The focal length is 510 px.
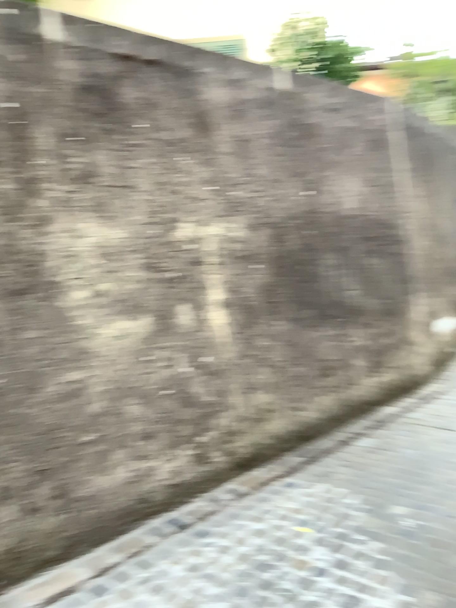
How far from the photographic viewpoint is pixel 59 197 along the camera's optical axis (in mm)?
2410

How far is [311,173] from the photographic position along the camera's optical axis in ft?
12.9

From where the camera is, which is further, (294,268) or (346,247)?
(346,247)

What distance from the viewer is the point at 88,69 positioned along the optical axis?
2547 mm

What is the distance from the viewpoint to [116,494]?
2.54 meters

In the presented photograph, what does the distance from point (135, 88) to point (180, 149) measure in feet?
1.36

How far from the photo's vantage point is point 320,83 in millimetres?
4102

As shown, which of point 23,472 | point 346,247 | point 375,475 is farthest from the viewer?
point 346,247

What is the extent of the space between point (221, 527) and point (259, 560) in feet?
1.10

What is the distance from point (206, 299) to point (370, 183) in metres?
2.35

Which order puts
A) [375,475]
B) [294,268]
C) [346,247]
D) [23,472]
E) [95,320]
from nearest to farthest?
1. [23,472]
2. [95,320]
3. [375,475]
4. [294,268]
5. [346,247]

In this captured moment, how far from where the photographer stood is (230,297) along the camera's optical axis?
322 cm

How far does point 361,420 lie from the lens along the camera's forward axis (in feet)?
13.4

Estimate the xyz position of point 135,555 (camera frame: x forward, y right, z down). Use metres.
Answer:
(2.38, -0.44, 1.19)

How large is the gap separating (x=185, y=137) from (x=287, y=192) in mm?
994

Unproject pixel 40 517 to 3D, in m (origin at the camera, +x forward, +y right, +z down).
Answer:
(2.25, -0.83, 0.95)

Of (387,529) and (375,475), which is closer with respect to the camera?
(387,529)

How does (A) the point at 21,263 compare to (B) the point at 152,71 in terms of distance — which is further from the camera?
(B) the point at 152,71

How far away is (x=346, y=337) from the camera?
4.20 metres

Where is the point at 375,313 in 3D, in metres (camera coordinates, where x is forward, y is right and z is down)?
(4.59, 1.32, 0.10)

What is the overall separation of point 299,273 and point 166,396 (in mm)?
1486

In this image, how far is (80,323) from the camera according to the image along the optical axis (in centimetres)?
245

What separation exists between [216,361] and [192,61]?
1803 millimetres
